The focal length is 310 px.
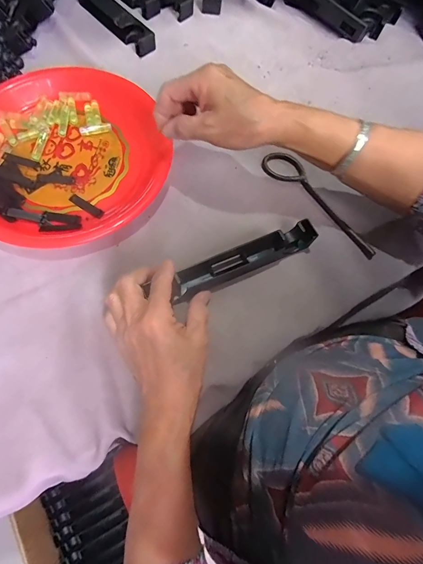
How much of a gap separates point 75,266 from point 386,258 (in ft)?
1.173

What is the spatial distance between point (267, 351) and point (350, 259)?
0.149 meters

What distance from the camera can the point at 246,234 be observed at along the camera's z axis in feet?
1.227

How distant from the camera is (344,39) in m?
0.498

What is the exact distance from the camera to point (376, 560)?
7.01 inches

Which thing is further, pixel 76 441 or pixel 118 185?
pixel 118 185

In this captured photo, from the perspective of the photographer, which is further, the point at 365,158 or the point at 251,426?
the point at 251,426

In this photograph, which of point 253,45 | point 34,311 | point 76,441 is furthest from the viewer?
point 253,45

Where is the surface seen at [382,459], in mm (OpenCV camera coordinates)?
(115, 120, 221)

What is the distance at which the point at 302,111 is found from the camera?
0.284 meters

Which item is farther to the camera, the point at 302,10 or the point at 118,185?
the point at 302,10

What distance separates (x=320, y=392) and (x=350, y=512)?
119 mm

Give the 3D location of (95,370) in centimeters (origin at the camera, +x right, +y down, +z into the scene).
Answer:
(-11.6, 8.8, 30.6)

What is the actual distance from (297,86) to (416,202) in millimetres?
258

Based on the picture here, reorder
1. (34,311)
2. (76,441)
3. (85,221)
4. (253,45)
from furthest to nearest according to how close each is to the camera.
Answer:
(253,45) → (85,221) → (34,311) → (76,441)

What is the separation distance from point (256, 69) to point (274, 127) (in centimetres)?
25.3

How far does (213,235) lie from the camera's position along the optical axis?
1.223 ft

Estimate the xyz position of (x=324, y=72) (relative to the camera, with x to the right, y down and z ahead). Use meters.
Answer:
(0.165, -0.309, 0.471)

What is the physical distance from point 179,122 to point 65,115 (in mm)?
192

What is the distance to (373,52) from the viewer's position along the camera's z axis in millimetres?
496

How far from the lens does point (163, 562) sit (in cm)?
22.8

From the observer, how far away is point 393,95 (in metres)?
0.478

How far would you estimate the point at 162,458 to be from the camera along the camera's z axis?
0.803ft
